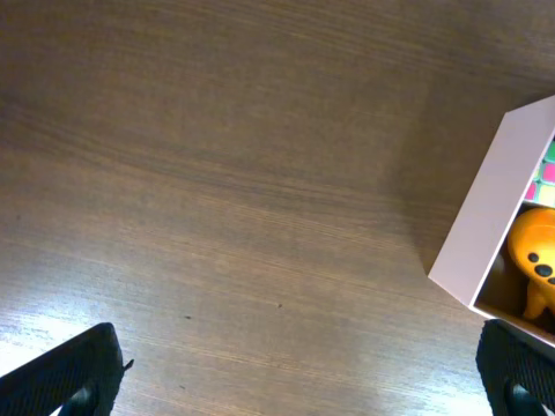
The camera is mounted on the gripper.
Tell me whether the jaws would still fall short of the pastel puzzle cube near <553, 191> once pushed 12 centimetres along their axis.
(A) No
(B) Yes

B

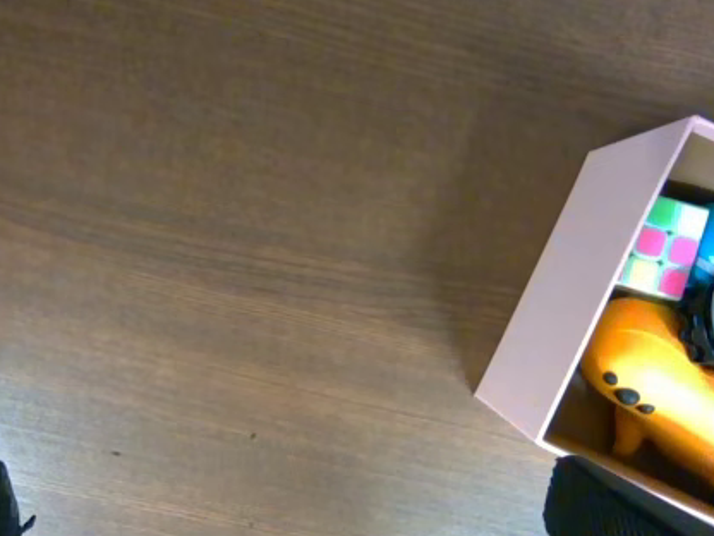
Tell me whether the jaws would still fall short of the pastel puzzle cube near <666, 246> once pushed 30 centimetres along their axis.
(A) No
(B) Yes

A

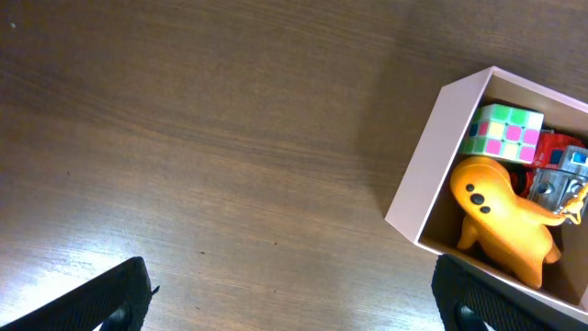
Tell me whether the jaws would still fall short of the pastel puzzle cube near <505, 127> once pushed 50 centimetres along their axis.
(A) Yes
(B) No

B

